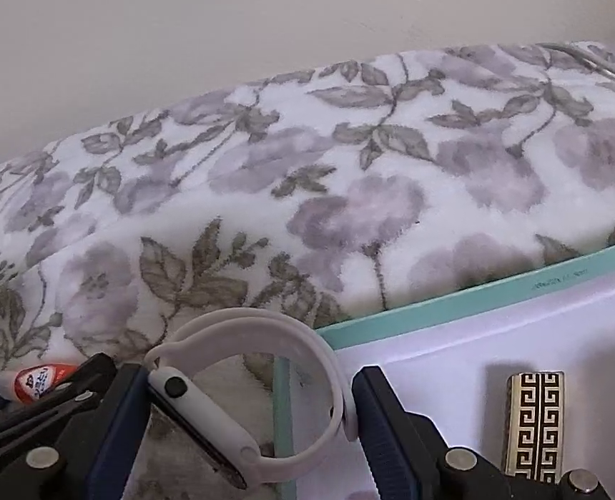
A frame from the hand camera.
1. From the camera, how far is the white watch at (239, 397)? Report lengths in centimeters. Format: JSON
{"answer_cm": 17.8}
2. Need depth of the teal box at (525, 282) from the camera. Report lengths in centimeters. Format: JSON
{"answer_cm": 15.0}
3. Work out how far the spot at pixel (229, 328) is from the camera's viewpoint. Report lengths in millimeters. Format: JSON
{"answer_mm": 126}
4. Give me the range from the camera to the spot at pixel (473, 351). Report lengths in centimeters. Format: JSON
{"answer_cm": 16.3}
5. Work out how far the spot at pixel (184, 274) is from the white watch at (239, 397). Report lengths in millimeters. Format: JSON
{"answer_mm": 79}
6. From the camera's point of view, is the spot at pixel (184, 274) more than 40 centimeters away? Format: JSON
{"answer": false}
